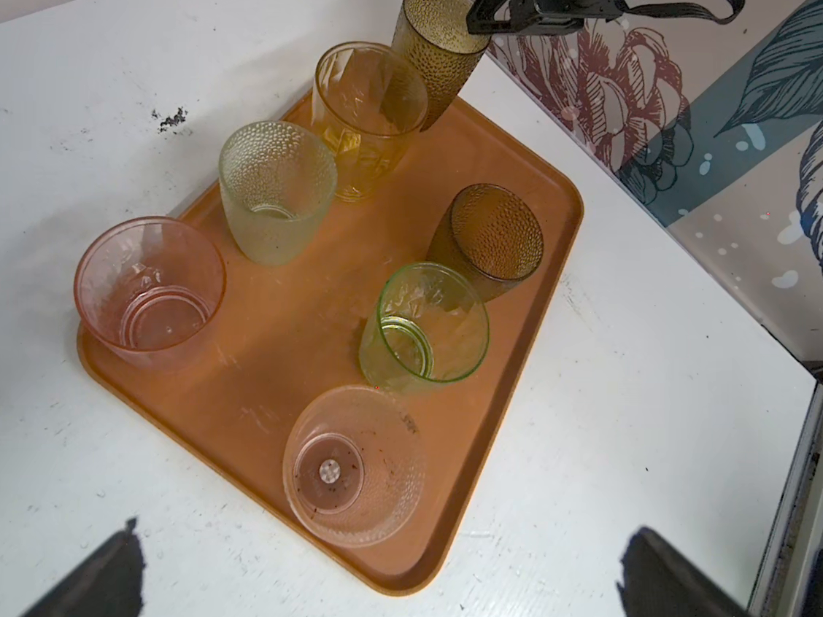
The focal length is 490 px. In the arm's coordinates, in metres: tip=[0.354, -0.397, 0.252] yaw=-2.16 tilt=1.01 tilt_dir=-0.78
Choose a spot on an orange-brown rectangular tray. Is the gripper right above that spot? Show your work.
Orange-brown rectangular tray: pixel (290, 323)
Where the gripper would land: (263, 565)
Gap right in the picture ≈ 0.003 m
Gap up in the picture ≈ 0.143 m
Picture right, in the arm's axes = (cos(yaw), sin(yaw)) = (cos(-2.16), sin(-2.16)) = (-0.556, -0.831)
Picture up, in the arm's axes = (-sin(yaw), cos(yaw)) = (0.831, -0.556)
Move = gap right · picture right + gap up · picture up = 0.003 · (-0.556, -0.831) + 0.143 · (0.831, -0.556) = (0.117, -0.082) m
New position = tip + move = (0.354, -0.397) + (0.117, -0.082) = (0.471, -0.479) m
Length of the move = √(0.117² + (-0.082)²) = 0.143 m
Lined up (within 0.02 m)? 0.143 ≥ 0.02, so no
